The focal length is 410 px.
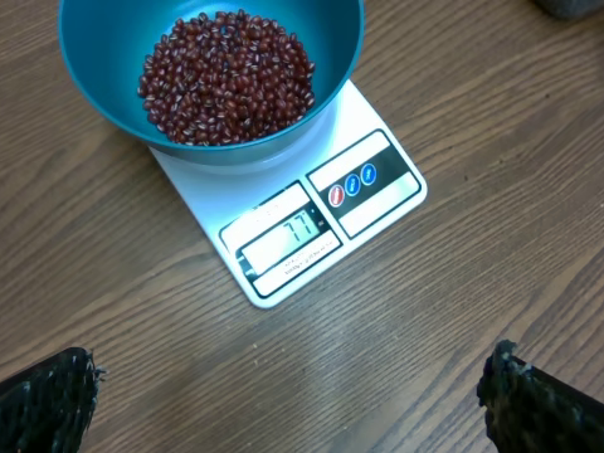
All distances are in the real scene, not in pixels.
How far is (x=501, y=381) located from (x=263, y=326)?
0.21 m

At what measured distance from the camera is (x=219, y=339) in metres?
0.28

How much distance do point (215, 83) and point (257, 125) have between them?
0.04 m

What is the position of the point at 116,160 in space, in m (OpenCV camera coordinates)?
(-0.141, -0.050, 0.306)

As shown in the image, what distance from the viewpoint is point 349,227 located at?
0.29 m

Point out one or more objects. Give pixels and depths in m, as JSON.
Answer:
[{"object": "blue bowl", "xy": [92, 76], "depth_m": 0.226}, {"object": "white scale", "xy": [375, 139], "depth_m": 0.299}]

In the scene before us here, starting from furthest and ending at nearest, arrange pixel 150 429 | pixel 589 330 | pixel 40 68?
pixel 40 68 > pixel 589 330 > pixel 150 429

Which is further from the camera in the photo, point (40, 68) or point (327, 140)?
point (40, 68)

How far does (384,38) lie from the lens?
13.64 inches

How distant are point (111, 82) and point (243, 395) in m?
0.22

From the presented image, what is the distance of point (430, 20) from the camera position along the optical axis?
0.35 metres

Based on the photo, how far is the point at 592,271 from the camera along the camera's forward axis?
0.31 meters

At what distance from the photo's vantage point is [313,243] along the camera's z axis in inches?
11.12

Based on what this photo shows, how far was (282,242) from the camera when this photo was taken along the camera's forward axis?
28.0 centimetres

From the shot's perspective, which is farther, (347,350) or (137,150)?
(137,150)

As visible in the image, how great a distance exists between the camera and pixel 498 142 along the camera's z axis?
32.8 cm

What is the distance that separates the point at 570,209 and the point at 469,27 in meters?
0.18

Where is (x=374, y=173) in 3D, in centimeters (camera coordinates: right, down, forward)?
(5.2, -3.8, 29.5)
